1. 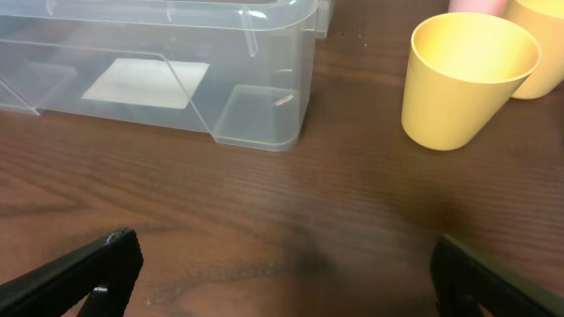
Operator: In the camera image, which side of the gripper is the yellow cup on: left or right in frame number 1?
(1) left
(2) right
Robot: 2
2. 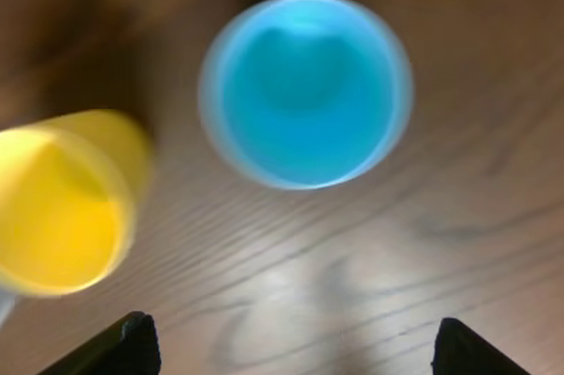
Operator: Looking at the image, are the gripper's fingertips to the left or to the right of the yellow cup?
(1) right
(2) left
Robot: 1
